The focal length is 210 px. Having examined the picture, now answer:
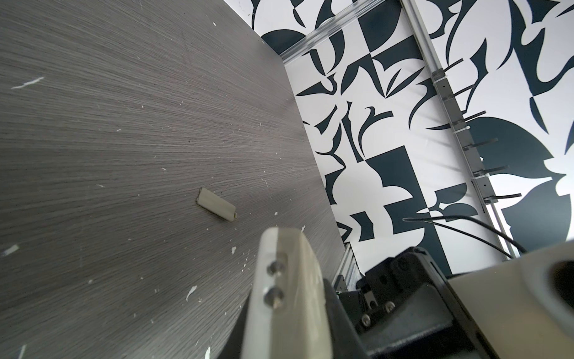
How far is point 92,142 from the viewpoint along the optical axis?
0.615 ft

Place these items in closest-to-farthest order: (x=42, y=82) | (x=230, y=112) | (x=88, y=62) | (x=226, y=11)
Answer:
(x=42, y=82), (x=88, y=62), (x=230, y=112), (x=226, y=11)

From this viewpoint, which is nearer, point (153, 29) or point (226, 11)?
point (153, 29)

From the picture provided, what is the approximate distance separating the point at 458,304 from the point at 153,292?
23.3 centimetres

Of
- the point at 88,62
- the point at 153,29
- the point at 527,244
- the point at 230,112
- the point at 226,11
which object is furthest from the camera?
the point at 527,244

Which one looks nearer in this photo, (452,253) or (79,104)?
(79,104)

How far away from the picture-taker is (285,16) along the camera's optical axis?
662mm

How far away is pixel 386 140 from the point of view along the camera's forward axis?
721mm

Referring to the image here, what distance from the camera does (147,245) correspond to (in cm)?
20.3

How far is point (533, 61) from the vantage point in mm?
554

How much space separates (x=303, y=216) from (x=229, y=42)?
416mm

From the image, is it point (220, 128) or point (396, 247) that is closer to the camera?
point (220, 128)

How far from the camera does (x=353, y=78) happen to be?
0.75 metres

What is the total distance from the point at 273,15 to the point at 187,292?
73.0 cm

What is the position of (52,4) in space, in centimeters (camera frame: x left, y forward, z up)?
(21.5, 19.0, 14.9)

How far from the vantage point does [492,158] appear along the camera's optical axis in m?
0.61

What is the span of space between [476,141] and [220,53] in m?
0.74

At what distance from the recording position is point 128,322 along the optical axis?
0.17m

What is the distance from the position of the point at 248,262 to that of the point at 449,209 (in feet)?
2.20

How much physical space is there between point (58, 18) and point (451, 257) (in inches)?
37.40

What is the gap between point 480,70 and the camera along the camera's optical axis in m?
0.60

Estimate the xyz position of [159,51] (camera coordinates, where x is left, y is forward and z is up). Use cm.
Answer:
(17.3, 28.3, 16.2)

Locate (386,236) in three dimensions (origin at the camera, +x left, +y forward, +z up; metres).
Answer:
(-0.353, 0.746, -0.186)
